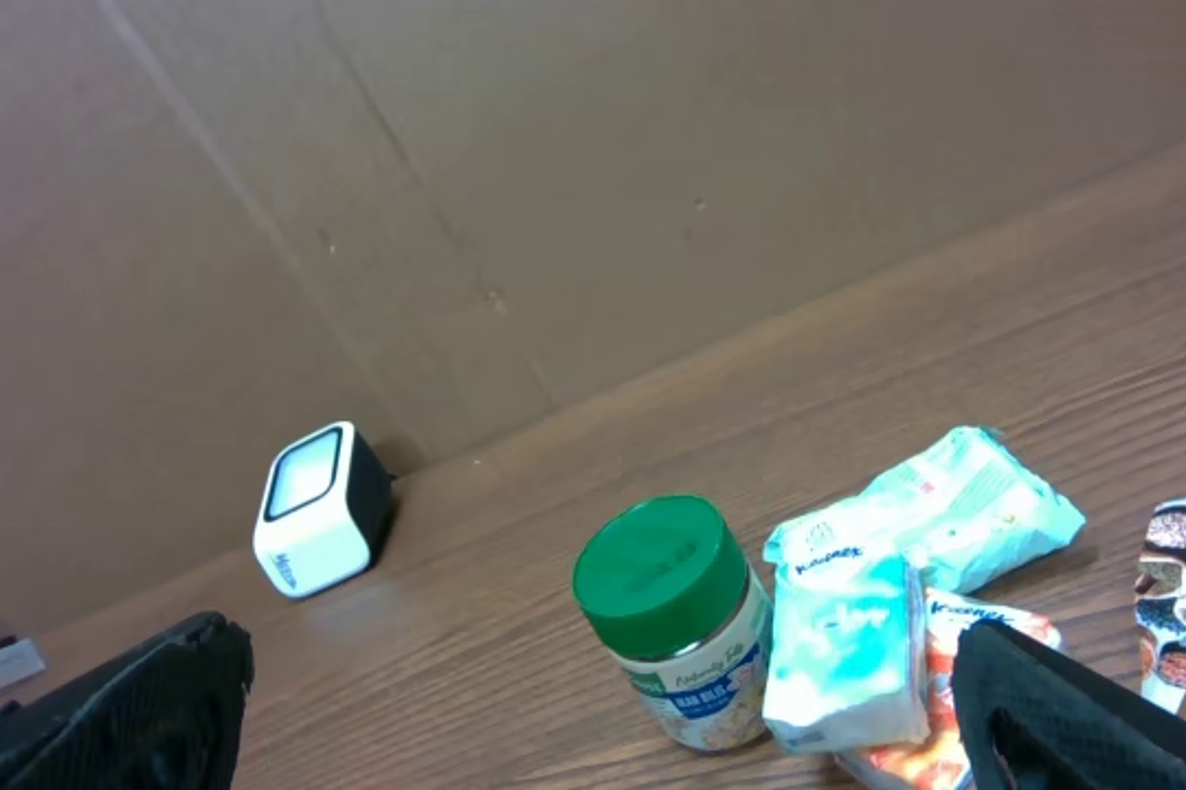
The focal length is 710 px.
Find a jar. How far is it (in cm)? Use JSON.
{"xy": [668, 589], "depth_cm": 25.4}
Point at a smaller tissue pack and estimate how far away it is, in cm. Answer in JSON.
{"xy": [960, 505], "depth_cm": 29.8}
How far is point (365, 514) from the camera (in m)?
0.581
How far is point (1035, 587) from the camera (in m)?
0.283
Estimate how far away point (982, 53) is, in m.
0.517
